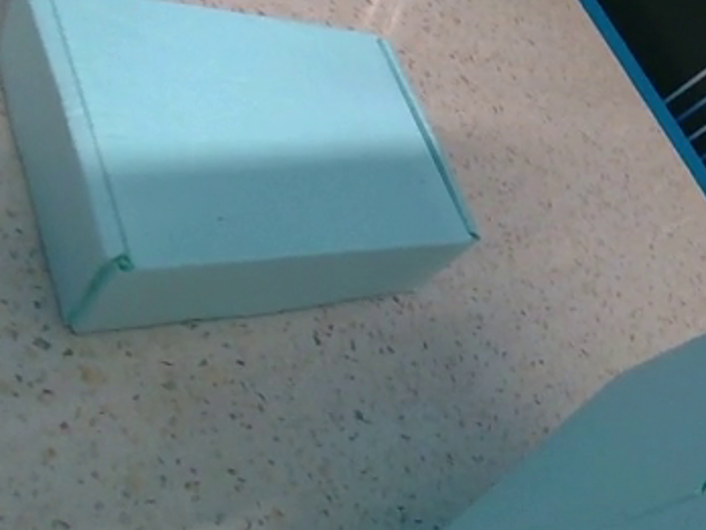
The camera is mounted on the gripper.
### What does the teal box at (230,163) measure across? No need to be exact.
around 11 centimeters

